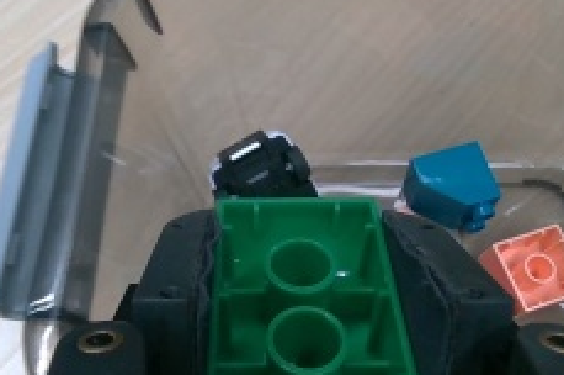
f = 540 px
Looking at this photo's reflection in a mirror, which side of the picture is the orange brick at [540, 270] on, right or left?
Answer: Left
If the arm is centered on the orange brick at [540, 270] and needs to be centered on the green brick at [311, 329], does it move right or left in the camera view?
Answer: Left
Would the green brick at [311, 329] need a longer hook than the orange brick at [540, 270] to pull it in to the camera?
Answer: No
To set a sponge in the opposite half of the image from the teal brick at [451, 183], should the robot put it in the left or right half?
Answer: Left
If the teal brick at [451, 183] were moved to the other side of the green brick at [311, 329], which way would it travel in the picture, right or left?
Answer: Left
